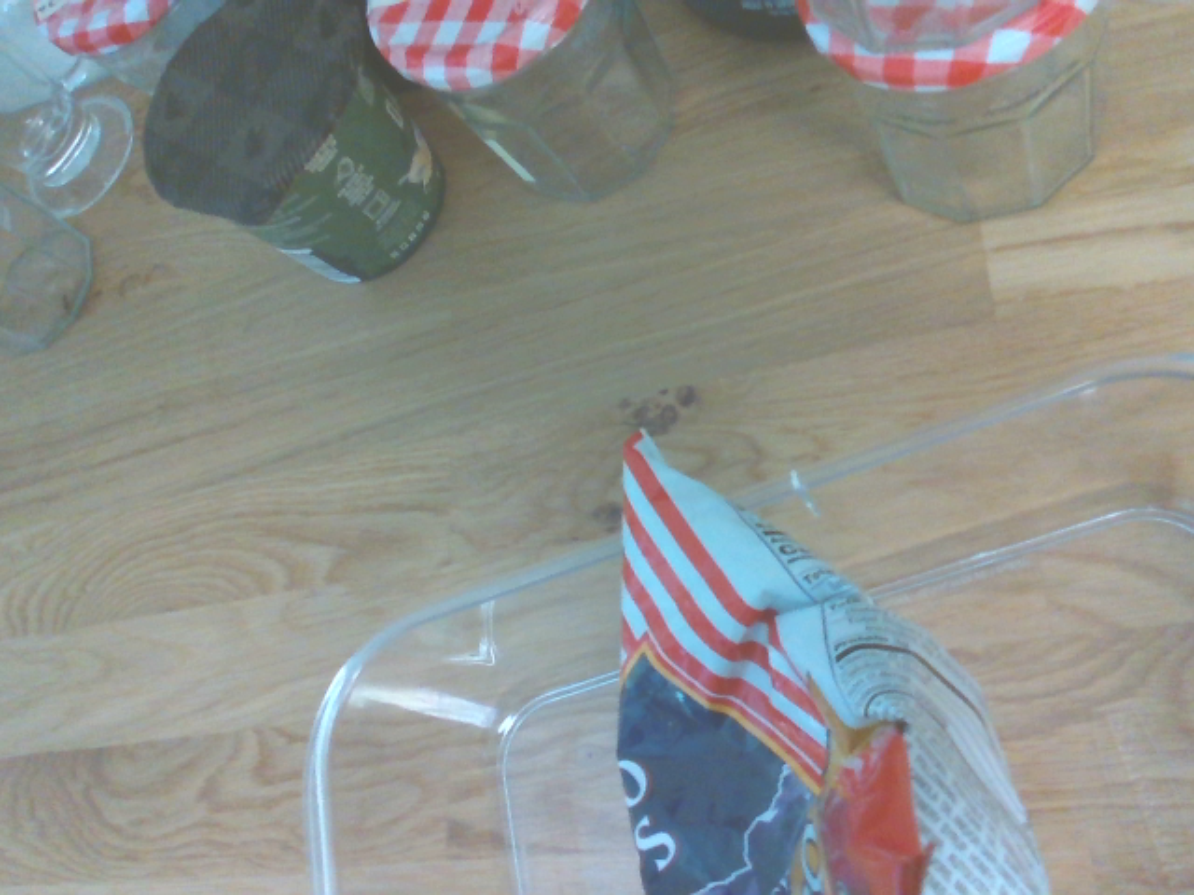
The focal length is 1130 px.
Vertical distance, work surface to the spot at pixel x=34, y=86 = 39 millimeters
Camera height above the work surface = 343 millimeters
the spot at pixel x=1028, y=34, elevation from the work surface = 91 millimeters
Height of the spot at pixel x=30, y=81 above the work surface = 42 millimeters
